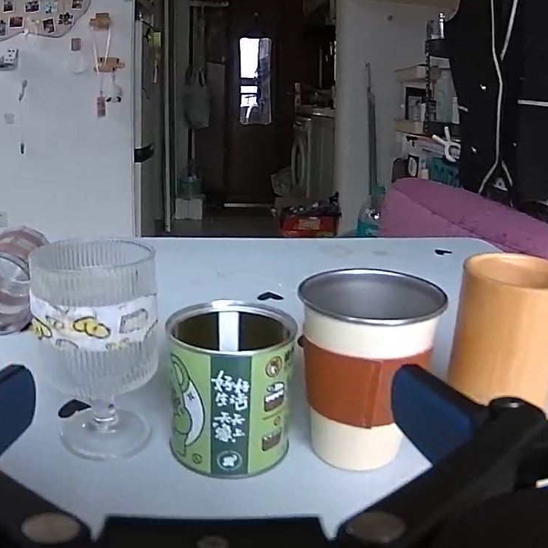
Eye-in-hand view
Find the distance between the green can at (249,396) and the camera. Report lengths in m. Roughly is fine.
I'd estimate 0.28 m.
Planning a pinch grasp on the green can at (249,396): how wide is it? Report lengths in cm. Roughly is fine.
Close to 6 cm.
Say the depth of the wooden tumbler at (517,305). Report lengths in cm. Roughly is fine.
25 cm.
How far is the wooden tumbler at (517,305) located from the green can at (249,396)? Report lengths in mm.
About 146 mm apart.
